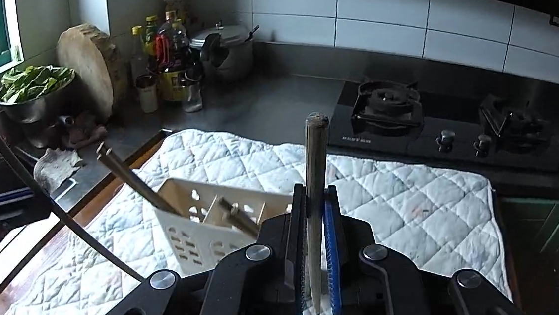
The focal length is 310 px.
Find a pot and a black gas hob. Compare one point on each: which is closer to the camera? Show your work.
Pot: at (224, 47), depth ≈ 95.1 cm
Black gas hob: at (392, 118), depth ≈ 82.6 cm
Depths: 82.6 < 95.1
Closer to the camera: black gas hob
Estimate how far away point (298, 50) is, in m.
1.12
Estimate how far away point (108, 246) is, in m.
0.39
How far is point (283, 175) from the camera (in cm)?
59.0
